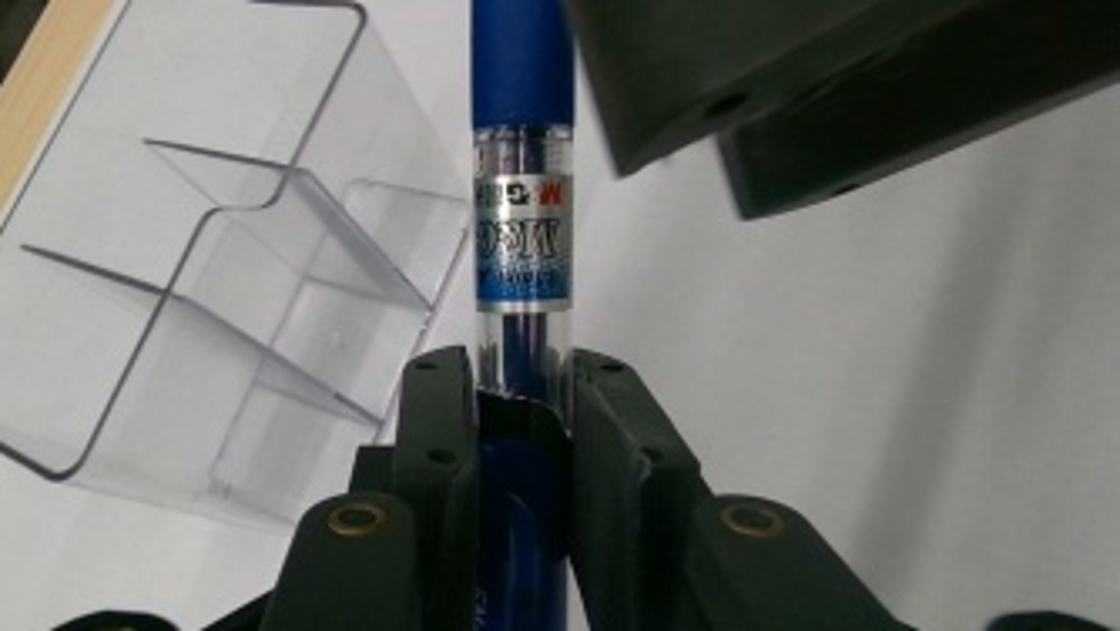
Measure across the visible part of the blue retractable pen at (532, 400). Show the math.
True size ≈ 1.2 cm
Endpoints: (482, 400), (569, 401)
Apparent size = √((569 − 482)² + (401 − 400)²) = 87 px
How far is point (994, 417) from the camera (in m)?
0.18
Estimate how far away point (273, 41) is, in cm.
19.5
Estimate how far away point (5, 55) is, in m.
1.53
